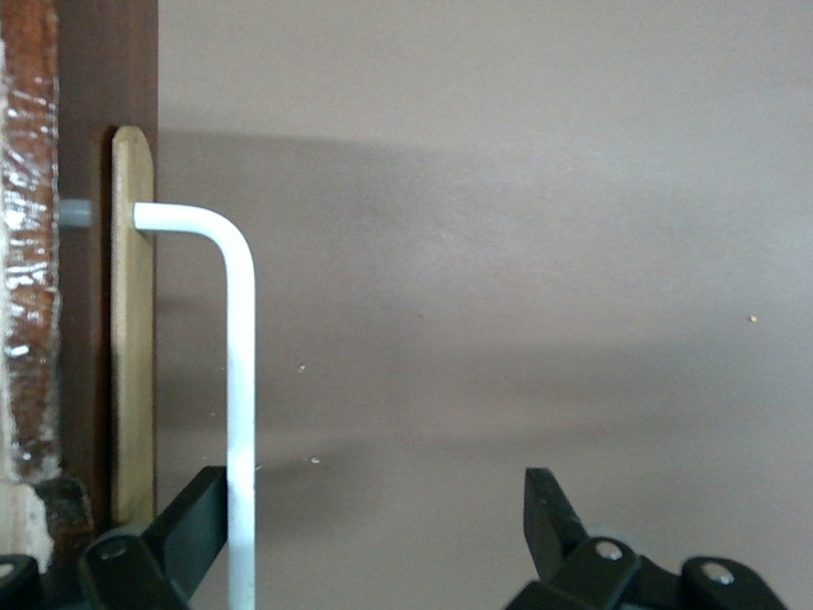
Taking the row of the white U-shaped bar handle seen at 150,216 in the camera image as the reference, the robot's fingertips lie below it.
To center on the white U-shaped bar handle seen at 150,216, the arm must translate left.
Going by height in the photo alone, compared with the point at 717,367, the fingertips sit lower.
